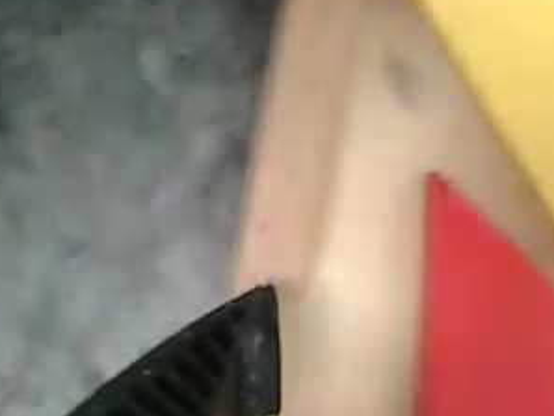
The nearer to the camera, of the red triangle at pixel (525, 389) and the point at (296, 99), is the point at (296, 99).
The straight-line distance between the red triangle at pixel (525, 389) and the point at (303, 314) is 4 cm.
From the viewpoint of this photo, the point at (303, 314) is 14 cm away.
